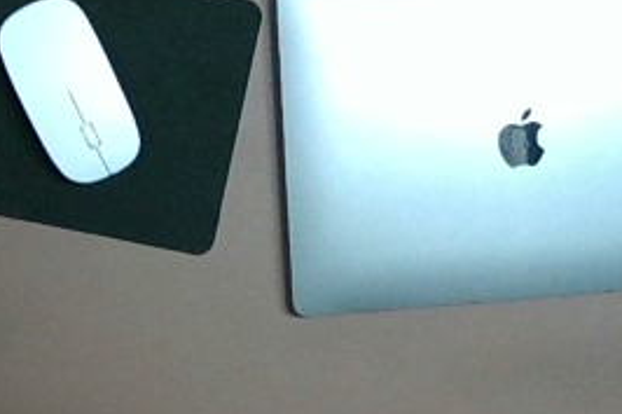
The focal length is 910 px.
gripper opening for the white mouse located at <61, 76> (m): 0.057
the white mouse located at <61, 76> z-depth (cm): 53.8
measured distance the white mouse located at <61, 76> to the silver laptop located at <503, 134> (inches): 11.0
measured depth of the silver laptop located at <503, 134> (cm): 57.6
